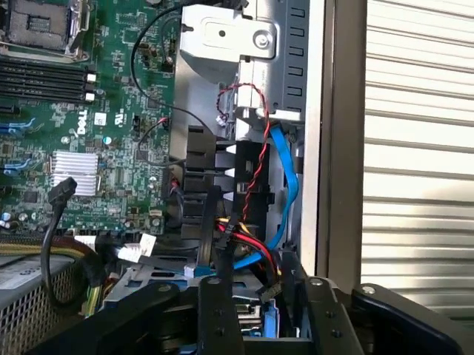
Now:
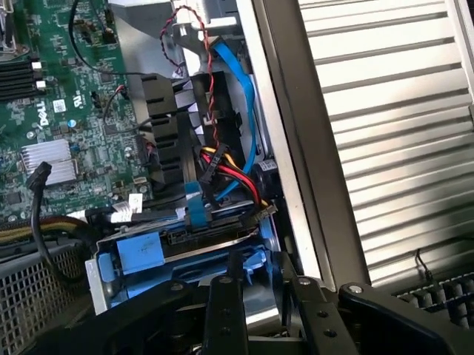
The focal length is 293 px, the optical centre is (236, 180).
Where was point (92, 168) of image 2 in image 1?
[113, 188]
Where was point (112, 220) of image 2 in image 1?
[119, 255]
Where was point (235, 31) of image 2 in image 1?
[295, 122]
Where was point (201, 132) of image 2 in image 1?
[230, 199]
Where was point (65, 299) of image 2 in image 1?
[51, 322]
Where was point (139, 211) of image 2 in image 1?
[148, 254]
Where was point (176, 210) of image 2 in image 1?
[185, 267]
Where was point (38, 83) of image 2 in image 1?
[87, 95]
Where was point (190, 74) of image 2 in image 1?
[237, 137]
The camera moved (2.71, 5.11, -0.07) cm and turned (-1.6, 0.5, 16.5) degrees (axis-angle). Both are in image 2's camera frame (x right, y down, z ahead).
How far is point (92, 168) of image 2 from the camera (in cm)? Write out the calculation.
In image 1: (113, 188)
Lens distortion: small
Without the rotation = (113, 188) rotated by (1.6, -0.5, -16.5) degrees = (116, 215)
Disparity in y = 215 - 168 = 47 px
Pixels from centre = 215 - 180 = 35 px
Depth = (focal length * move down - pixels from centre * move ahead) / disparity = (293 * 5.11 - 35 * (-0.07)) / 47 = (1497.23 - (-2.45)) / 47 = 1499.68 / 47 = 31.9 cm
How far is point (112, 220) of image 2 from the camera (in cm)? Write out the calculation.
In image 1: (119, 255)
Lens distortion: small
Without the rotation = (119, 255) rotated by (1.6, -0.5, -16.5) degrees = (142, 277)
Disparity in y = 277 - 220 = 57 px
Pixels from centre = 277 - 180 = 97 px
Depth = (focal length * move down - pixels from centre * move ahead) / disparity = (293 * 5.11 - 97 * (-0.07)) / 57 = (1497.23 - (-6.79)) / 57 = 1504.02 / 57 = 26.4 cm
